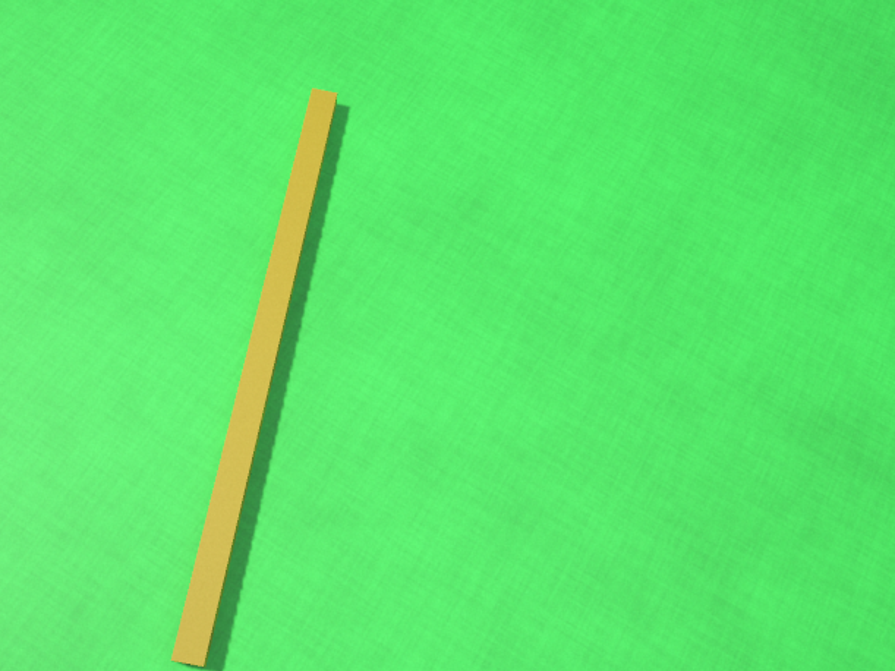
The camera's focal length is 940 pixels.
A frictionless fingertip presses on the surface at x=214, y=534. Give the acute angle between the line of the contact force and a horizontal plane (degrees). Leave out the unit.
90
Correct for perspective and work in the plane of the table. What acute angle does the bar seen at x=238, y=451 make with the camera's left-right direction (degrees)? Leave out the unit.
82
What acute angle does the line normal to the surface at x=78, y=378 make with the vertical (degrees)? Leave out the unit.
0
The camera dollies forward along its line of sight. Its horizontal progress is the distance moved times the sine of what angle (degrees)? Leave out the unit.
24
